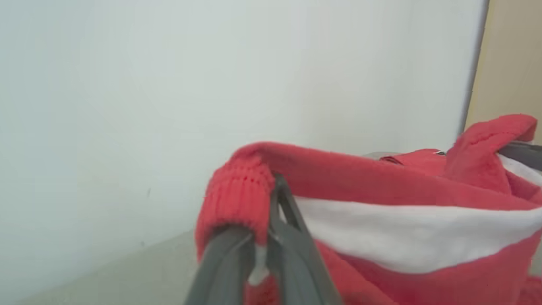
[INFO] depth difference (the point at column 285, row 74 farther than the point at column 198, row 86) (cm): 12.5
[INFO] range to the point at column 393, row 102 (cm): 96.2
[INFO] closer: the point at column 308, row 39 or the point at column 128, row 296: point at column 128, row 296
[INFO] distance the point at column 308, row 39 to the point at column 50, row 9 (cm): 47.5
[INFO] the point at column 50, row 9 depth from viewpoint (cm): 38.5
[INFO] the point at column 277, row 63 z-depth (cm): 65.0
